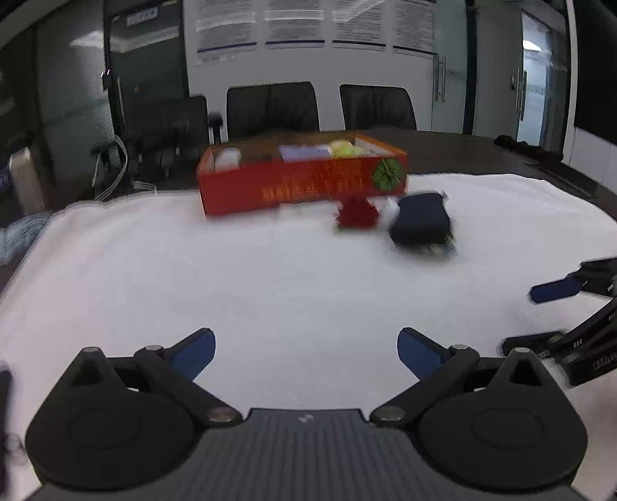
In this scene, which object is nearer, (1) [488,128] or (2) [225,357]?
(2) [225,357]

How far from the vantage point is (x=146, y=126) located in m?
1.241

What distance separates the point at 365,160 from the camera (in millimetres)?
404

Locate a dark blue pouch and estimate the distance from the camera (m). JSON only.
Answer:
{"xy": [420, 223], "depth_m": 0.292}

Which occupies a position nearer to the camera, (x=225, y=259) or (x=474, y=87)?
(x=225, y=259)

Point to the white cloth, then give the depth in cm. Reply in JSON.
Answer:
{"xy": [289, 277], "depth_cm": 28.7}

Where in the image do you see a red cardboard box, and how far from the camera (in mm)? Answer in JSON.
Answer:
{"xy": [301, 181], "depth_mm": 399}

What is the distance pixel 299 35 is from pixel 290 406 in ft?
10.004

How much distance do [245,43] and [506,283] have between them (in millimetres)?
2947

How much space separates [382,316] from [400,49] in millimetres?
3264

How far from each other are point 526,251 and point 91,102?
3.580 m

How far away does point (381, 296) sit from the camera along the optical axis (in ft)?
0.852

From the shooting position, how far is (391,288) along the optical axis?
269 millimetres

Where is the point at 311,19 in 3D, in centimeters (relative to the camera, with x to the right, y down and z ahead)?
(4.1, -235.6, 210.5)

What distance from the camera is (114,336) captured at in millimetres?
219

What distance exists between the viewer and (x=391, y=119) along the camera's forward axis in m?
1.580

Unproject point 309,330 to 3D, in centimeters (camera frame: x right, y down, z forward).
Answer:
(0.1, 5.8, 23.0)

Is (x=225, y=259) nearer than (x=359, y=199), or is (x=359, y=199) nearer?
(x=225, y=259)

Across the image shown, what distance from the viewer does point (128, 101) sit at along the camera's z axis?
7.342 feet

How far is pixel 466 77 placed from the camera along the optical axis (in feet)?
8.458
